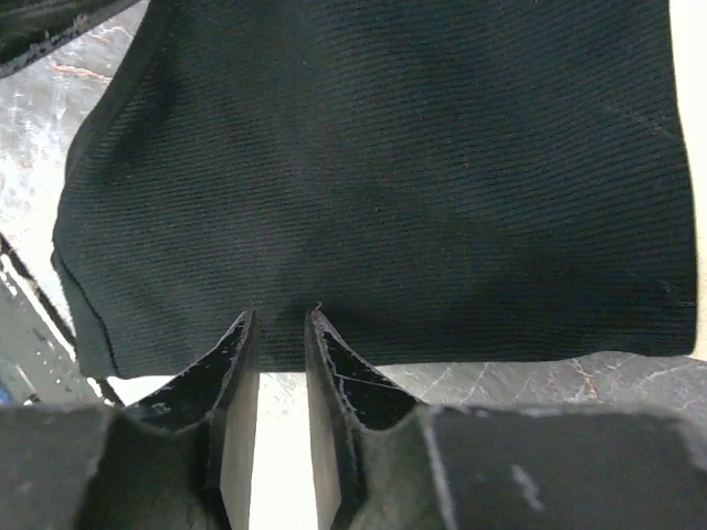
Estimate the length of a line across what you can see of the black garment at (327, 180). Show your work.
True size: about 19.0 cm
Opposite edges: (64, 191), (686, 167)
Size in pixels = sqrt((686 - 64)^2 + (191 - 167)^2) = 622 px
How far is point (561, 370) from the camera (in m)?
0.14
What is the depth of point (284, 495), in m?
0.19
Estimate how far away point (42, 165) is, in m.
0.21
